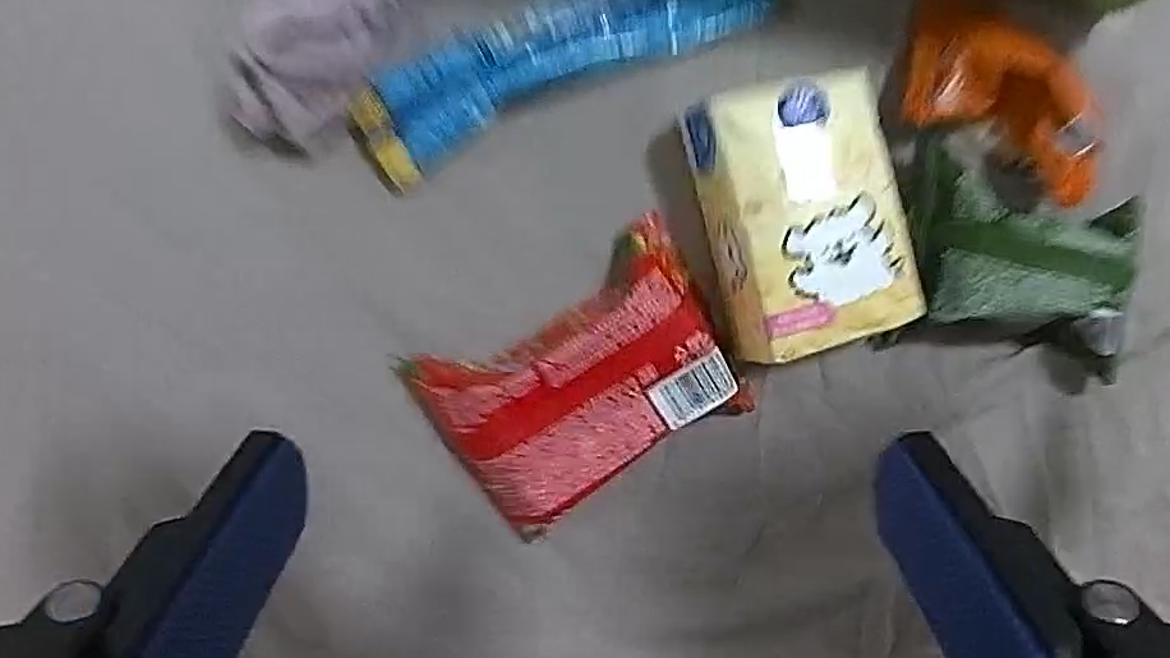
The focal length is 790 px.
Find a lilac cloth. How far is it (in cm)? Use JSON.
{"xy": [308, 38], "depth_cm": 25.5}
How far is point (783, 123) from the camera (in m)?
0.24
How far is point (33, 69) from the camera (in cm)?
26.6
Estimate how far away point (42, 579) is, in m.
0.24
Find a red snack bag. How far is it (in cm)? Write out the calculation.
Pixel: (627, 367)
Opposite edges: (459, 456), (703, 309)
Span in pixels = sqrt((703 - 459)**2 + (456 - 309)**2) = 285 px
Physical span ~ 9.3 cm
Depth = focal length * physical span / span in pixels = 790 * 9.3 / 285 = 25.8 cm
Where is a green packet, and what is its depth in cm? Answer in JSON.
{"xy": [1045, 275], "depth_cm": 24.9}
